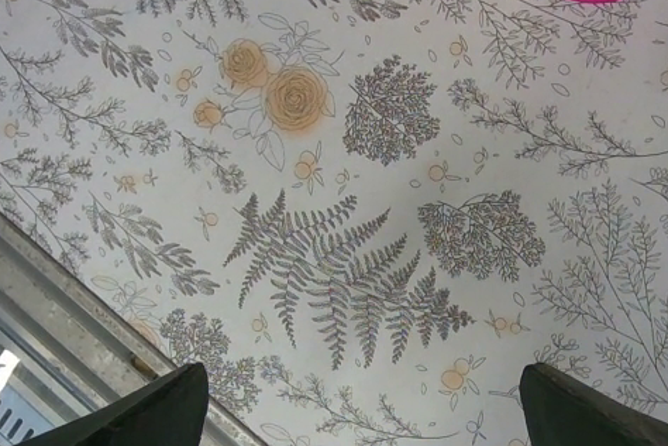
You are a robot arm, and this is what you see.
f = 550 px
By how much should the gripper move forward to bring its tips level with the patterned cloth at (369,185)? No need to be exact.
Looks like 18 centimetres.
